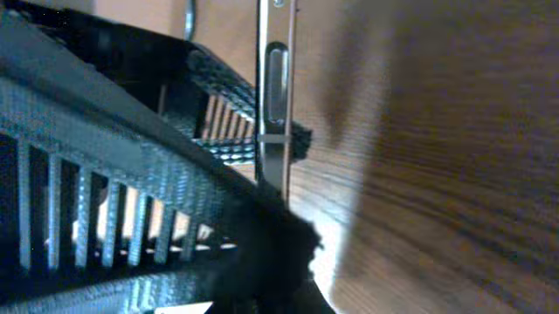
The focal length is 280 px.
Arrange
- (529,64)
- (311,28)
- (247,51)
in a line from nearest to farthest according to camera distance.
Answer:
(529,64) < (311,28) < (247,51)

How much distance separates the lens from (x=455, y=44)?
9.2 centimetres

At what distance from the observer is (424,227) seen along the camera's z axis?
97 millimetres

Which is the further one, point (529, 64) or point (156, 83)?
point (156, 83)

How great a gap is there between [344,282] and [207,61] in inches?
4.77

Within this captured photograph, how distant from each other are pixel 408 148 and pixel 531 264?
0.157 ft

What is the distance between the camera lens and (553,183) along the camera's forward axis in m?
0.069

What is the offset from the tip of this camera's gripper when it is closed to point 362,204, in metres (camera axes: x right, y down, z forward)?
(0.037, -0.014, 0.027)

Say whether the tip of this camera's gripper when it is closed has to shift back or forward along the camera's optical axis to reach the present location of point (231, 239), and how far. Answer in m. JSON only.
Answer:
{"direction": "back", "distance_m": 0.036}

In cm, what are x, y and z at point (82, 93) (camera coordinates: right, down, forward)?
(-3.2, -1.0, 4.7)

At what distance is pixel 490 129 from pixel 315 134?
3.26 inches

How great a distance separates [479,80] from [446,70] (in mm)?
12

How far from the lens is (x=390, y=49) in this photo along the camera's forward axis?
0.375ft

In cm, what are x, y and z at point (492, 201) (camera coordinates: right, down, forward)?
(6.1, 1.3, 8.0)

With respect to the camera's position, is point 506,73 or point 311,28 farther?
point 311,28

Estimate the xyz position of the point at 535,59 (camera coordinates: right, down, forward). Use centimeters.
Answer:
(6.8, -2.5, 7.4)

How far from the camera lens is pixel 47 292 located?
6.0 centimetres

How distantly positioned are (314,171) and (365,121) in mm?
41

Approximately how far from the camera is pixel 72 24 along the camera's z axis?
101 millimetres

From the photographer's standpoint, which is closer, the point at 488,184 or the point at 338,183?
the point at 488,184

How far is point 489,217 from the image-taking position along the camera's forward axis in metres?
0.080

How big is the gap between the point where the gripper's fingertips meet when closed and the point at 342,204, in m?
0.050

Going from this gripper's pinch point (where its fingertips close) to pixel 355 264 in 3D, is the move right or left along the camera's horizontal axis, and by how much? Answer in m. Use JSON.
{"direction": "right", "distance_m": 0.034}

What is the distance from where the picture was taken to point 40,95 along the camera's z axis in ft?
0.138

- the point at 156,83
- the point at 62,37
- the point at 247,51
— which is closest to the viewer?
the point at 62,37

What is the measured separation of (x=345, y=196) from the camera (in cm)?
13.1
